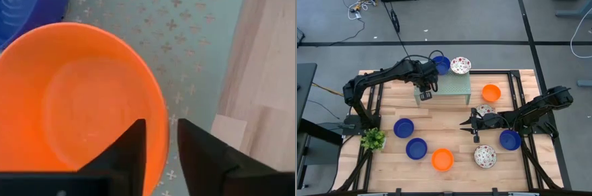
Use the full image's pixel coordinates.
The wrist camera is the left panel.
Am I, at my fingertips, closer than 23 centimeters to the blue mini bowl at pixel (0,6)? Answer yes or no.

yes

